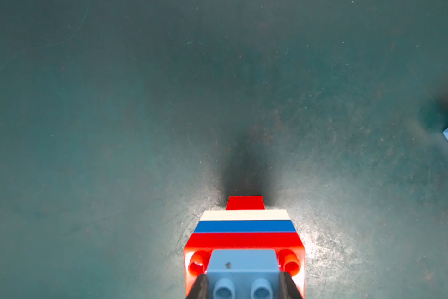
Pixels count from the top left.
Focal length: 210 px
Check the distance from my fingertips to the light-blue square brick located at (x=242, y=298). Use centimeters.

0.9 cm

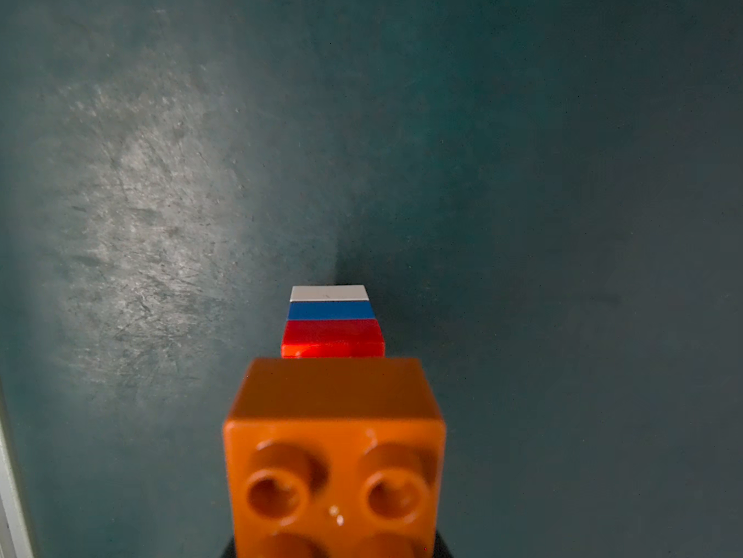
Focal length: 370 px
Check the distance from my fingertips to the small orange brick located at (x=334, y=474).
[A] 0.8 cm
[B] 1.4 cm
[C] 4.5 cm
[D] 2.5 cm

C

